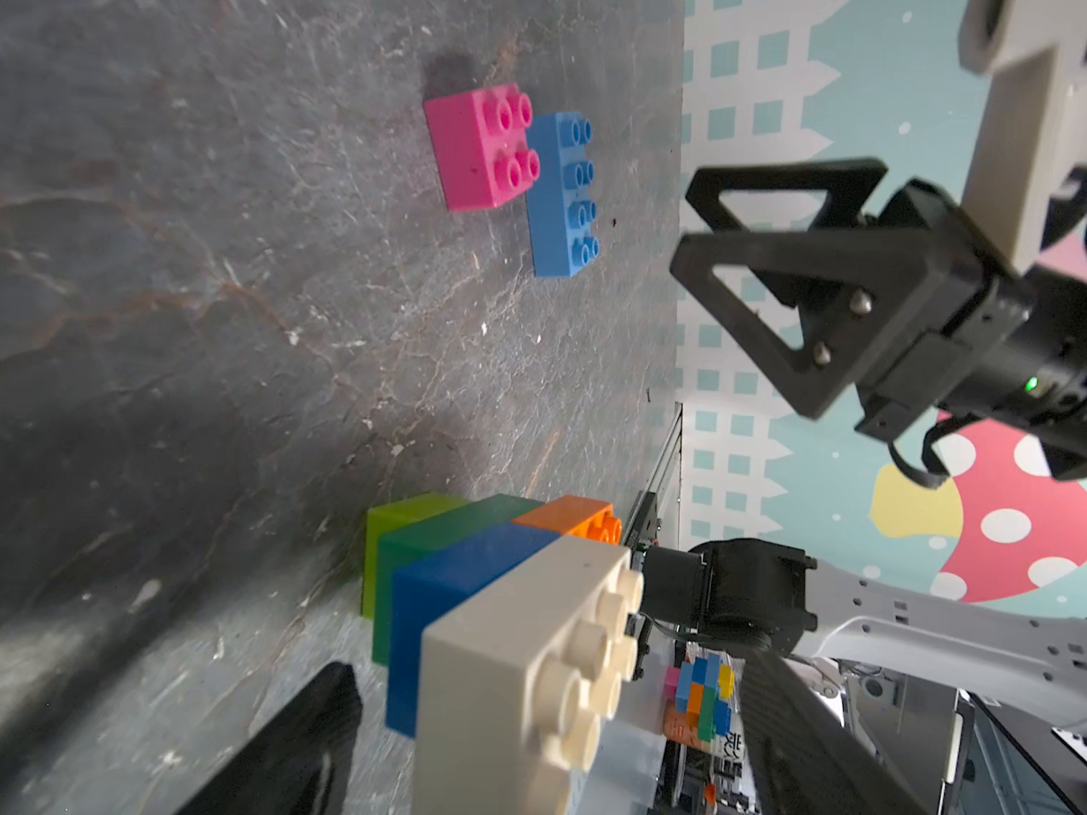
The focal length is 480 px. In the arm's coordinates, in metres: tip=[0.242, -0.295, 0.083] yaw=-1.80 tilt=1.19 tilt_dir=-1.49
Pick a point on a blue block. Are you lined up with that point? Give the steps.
Blue block: at (563, 213)
Going straight down, the gripper lands at: (289, 610)
Error right in the image ~ 0.137 m
Error up in the image ~ 0.113 m
Image right, in the arm's axes = (cos(yaw), sin(yaw)) = (cos(-1.80), sin(-1.80)) = (-0.227, -0.974)
Image up, in the arm's axes = (-sin(yaw), cos(yaw)) = (0.974, -0.227)
Move = error right * image right + error up * image up = 0.137 * (-0.227, -0.974) + 0.113 * (0.974, -0.227) = (0.079, -0.159) m
New position = tip + move = (0.242, -0.295) + (0.079, -0.159) = (0.321, -0.454) m
Distance to move = sqrt(0.079**2 + (-0.159)**2) = 0.178 m
Lined up (within 0.02 m)? 0.178 >= 0.02, so no
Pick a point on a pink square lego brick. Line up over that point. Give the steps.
Pink square lego brick: at (477, 123)
Going straight down, the gripper lands at: (289, 610)
Error right in the image ~ 0.064 m
Error up in the image ~ 0.125 m
Image right, in the arm's axes = (cos(yaw), sin(yaw)) = (cos(-1.80), sin(-1.80)) = (-0.227, -0.974)
Image up, in the arm's axes = (-sin(yaw), cos(yaw)) = (0.974, -0.227)
Move = error right * image right + error up * image up = 0.064 * (-0.227, -0.974) + 0.125 * (0.974, -0.227) = (0.107, -0.091) m
New position = tip + move = (0.242, -0.295) + (0.107, -0.091) = (0.349, -0.386) m
Distance to move = sqrt(0.107**2 + (-0.091)**2) = 0.140 m
Lined up to begin with (within 0.02 m)? 0.140 >= 0.02, so no
